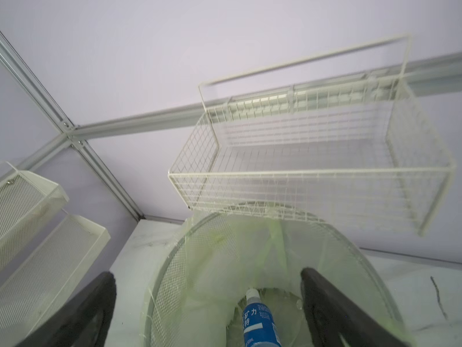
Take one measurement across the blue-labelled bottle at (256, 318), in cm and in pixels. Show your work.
Real size ≈ 5.3 cm
Endpoints: (242, 321), (272, 316)
Size in pixels = sqrt((272 - 242)^2 + (321 - 316)^2) = 30 px
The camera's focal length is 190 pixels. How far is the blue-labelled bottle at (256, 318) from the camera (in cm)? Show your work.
Distance from the camera = focal length * real size / size in pixels = 190 * 5.3 / 30 = 33.6 cm
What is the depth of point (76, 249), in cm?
56.5
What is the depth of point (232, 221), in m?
0.328
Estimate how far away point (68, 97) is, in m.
0.516
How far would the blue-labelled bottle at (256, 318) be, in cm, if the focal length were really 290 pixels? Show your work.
Distance from the camera = focal length * real size / size in pixels = 290 * 5.3 / 30 = 51.2 cm
